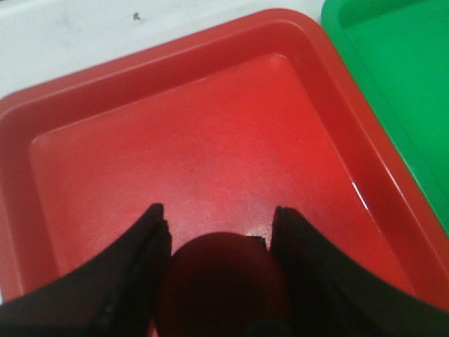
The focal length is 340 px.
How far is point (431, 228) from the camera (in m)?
0.22
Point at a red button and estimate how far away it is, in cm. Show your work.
Pixel: (221, 284)
Opposite edges: (161, 284), (284, 284)
Span in the image = 284 - 161 = 123 px
True span ~ 3.6 cm
Distance = focal length * true span / span in the image = 340 * 3.6 / 123 = 10.0 cm
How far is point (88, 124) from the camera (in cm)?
26.6
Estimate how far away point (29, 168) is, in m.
0.25
